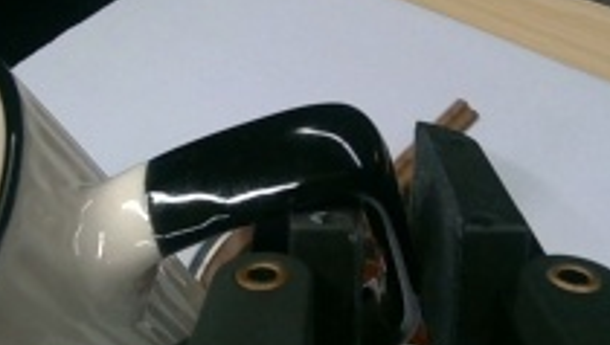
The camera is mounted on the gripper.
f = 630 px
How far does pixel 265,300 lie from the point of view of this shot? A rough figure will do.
0.07 m.
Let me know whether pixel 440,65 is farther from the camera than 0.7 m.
No.
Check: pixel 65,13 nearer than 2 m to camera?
Yes.
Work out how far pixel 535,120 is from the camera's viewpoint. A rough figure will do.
0.36 m.
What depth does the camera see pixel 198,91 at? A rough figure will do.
0.44 m.
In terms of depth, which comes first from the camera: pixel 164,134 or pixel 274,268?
Pixel 274,268.
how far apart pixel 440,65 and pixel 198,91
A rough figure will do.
0.17 m.
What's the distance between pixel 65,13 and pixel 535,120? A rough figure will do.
0.67 m.
